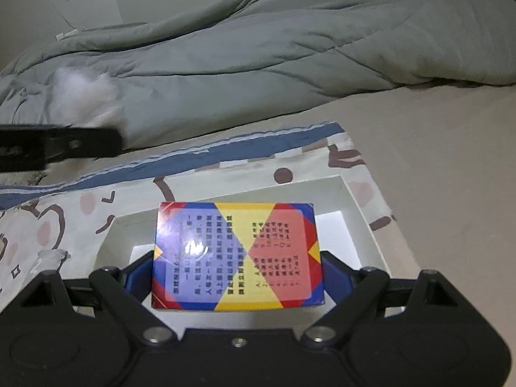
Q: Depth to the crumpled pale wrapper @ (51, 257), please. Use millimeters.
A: 328 mm
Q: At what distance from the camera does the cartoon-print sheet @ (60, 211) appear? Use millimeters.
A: 392 mm
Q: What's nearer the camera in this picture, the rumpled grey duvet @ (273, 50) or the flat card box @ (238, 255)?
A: the flat card box
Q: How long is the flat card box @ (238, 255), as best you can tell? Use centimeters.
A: 7.7 cm
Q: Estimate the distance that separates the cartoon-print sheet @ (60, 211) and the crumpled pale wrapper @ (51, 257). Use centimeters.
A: 9.3 cm
